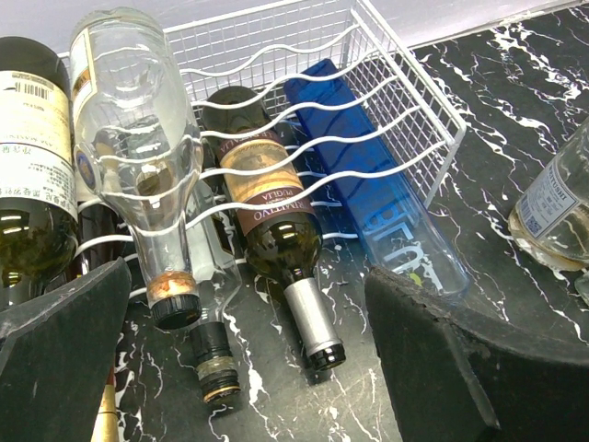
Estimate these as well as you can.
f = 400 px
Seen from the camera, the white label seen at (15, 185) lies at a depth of 8.9 in.
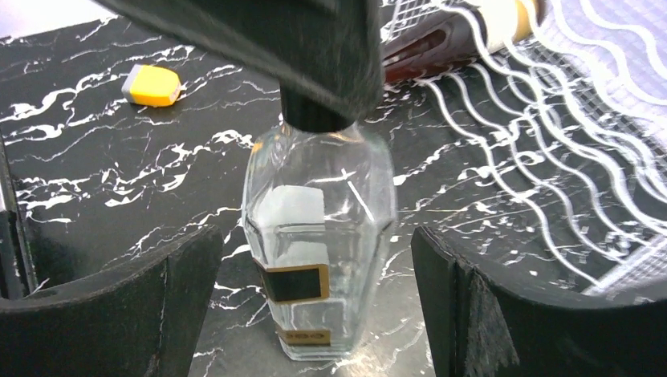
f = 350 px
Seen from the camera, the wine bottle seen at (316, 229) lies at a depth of 5.6 in.
